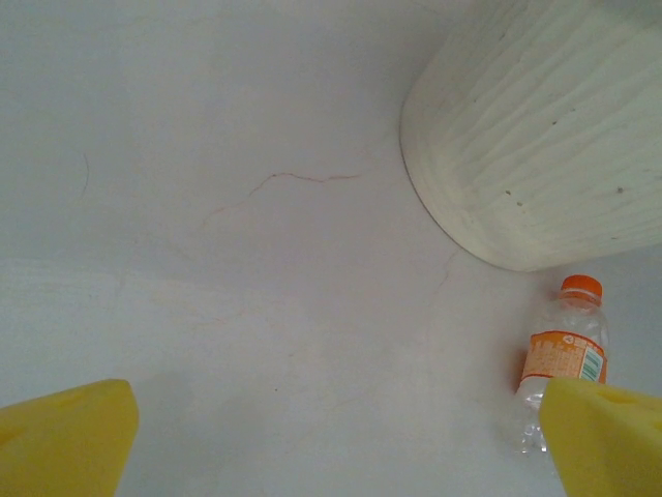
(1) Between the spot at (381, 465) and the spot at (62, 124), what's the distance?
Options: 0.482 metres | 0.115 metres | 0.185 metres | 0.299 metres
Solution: 0.299 metres
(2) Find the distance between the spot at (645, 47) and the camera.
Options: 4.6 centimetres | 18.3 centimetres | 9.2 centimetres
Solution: 18.3 centimetres
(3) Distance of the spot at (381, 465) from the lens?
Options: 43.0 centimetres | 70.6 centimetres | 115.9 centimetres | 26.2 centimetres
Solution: 26.2 centimetres
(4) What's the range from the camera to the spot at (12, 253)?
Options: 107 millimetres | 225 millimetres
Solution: 225 millimetres
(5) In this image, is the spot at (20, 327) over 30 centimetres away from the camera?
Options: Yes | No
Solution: No
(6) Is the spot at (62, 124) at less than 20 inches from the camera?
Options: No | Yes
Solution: Yes
